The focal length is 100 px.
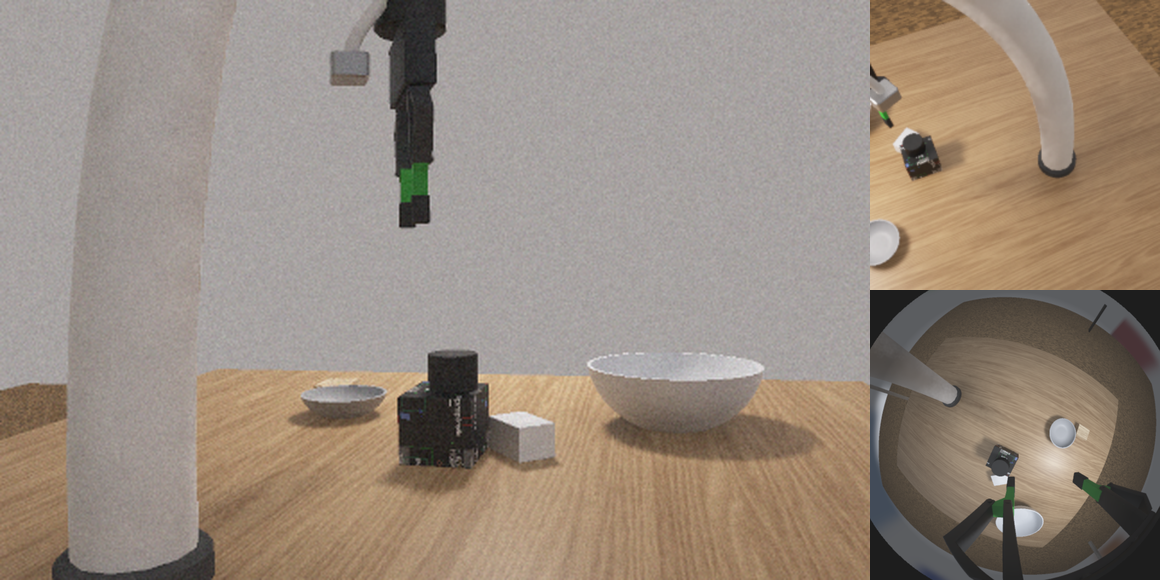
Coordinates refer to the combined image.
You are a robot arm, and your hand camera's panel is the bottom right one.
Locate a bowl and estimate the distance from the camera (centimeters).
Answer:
[1062, 433], 33.6 centimeters

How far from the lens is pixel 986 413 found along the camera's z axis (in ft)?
1.136

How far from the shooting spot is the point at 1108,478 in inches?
46.56

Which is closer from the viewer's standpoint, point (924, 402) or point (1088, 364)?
point (924, 402)

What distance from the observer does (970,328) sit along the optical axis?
1.254 metres

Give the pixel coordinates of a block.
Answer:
(998, 479)

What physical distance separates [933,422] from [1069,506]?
0.696 meters

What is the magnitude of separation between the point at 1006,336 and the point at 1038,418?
1913mm

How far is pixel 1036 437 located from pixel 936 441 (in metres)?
0.402

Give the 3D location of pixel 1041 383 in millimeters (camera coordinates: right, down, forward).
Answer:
(98, -190, 342)

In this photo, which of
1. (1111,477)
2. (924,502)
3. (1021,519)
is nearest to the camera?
(1021,519)

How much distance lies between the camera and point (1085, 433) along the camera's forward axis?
31.5cm

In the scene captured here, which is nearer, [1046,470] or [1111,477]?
[1046,470]

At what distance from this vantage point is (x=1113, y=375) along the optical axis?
1.178 metres

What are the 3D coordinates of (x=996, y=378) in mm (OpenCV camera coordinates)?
(-68, -213, 346)

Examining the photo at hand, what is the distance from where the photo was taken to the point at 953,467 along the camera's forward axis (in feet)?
1.146

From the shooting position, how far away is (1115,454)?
118.1 centimetres

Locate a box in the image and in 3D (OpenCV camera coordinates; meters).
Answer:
(1003, 454), at (-0.031, 0.053, 0.283)

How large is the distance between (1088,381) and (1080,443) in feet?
0.921

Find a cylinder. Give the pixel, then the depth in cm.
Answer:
(1000, 466), 25.0 cm

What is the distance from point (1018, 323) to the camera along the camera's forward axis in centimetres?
122.8
